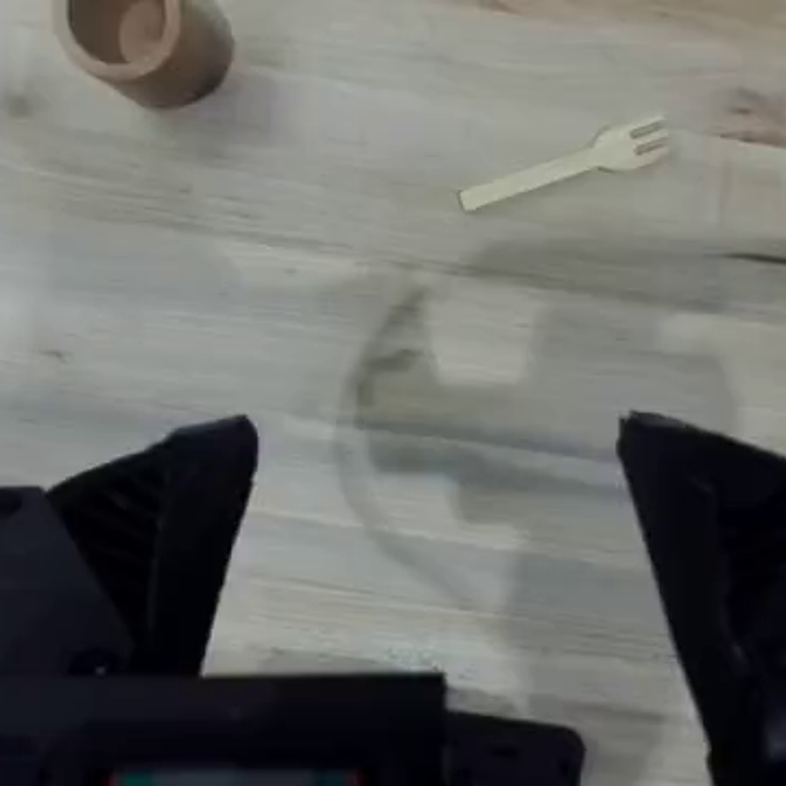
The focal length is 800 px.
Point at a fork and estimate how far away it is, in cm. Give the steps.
Position in the image: (566, 162)
Opposite edges: (458, 199), (669, 134)
Span in pixels = sqrt((669 - 458)**2 + (199 - 134)**2) = 221 px
True span ~ 11.4 cm
Depth = focal length * true span / span in pixels = 800 * 11.4 / 221 = 41.3 cm
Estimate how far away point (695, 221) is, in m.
0.42
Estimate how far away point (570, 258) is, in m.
0.42
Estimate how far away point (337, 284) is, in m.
0.43
